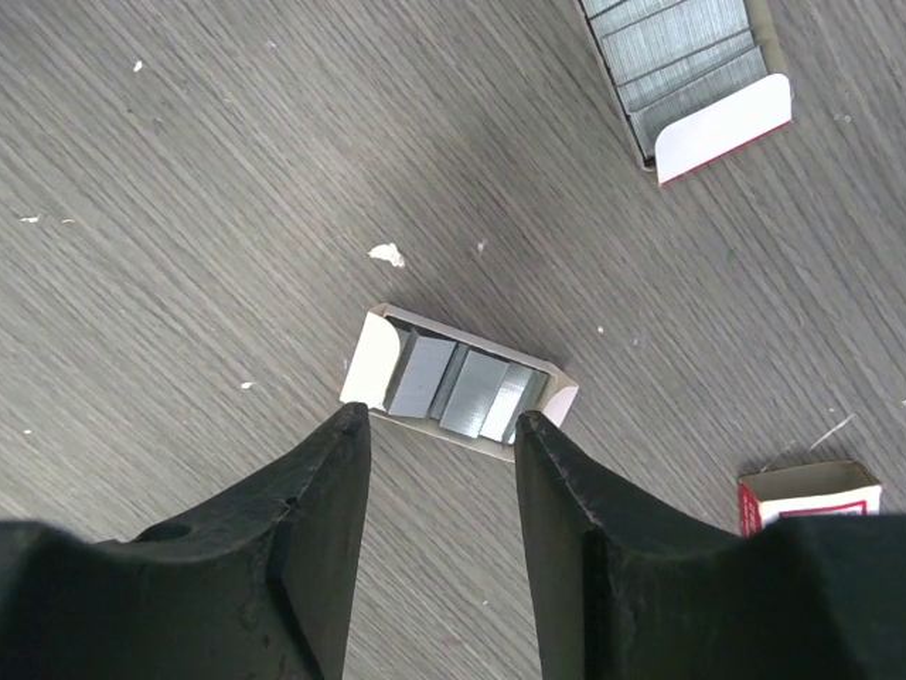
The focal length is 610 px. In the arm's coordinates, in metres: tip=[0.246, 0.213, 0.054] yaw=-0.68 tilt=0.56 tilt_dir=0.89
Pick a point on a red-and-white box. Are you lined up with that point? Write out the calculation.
Red-and-white box: pixel (833, 488)
Going straight down, the gripper lands at: (441, 377)
Error right in the image ~ 0.122 m
Error up in the image ~ -0.038 m
Image right, in the arm's axes = (cos(yaw), sin(yaw)) = (cos(-0.68), sin(-0.68)) = (0.778, -0.629)
Image up, in the arm's axes = (-sin(yaw), cos(yaw)) = (0.629, 0.778)
Move = error right * image right + error up * image up = 0.122 * (0.778, -0.629) + (-0.038) * (0.629, 0.778) = (0.071, -0.106) m
Target = tip + move = (0.246, 0.213) + (0.071, -0.106) = (0.317, 0.107) m
Length of the move = sqrt(0.071**2 + (-0.106)**2) = 0.128 m
Lined up (within 0.02 m)? 0.128 >= 0.02, so no
